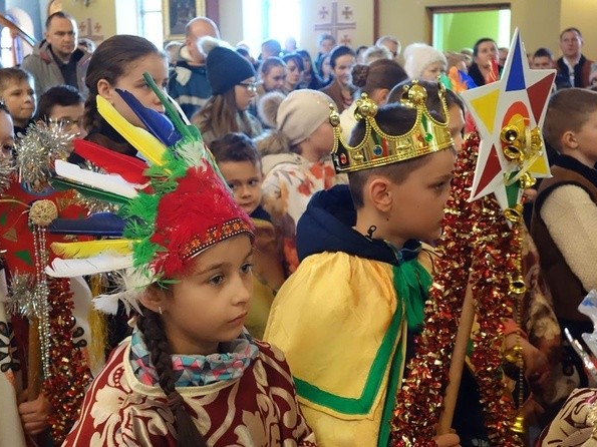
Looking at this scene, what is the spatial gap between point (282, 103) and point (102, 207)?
2316 millimetres

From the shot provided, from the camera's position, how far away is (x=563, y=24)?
514 inches

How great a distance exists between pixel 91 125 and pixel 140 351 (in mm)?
1351

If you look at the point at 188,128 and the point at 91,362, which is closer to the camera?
the point at 188,128

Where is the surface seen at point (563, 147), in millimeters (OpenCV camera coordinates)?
(1194, -342, 3627)

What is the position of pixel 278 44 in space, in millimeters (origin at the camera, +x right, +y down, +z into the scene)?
(-302, -2694, 12060)

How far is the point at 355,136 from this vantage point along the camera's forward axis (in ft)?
8.09

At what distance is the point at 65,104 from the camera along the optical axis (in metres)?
4.03

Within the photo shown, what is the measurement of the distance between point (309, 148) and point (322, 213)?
1.81 meters

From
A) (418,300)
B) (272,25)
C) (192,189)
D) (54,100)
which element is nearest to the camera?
(192,189)

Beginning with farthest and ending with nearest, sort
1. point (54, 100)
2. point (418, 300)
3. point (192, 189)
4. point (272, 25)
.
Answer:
point (272, 25) → point (54, 100) → point (418, 300) → point (192, 189)

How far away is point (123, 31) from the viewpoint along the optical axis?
15.7 metres

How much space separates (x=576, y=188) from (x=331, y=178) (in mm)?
1238

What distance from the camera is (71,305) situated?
2451 mm

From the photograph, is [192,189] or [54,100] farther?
[54,100]

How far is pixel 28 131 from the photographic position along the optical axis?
2.40 meters

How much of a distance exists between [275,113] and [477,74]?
2672mm

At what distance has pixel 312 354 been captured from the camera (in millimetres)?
2227

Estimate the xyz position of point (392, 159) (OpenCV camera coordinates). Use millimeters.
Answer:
(281, -190, 2389)

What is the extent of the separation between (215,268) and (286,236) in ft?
5.77

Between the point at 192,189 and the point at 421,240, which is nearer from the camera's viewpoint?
the point at 192,189

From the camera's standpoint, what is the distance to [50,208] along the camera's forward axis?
7.70ft

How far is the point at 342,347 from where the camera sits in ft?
7.28
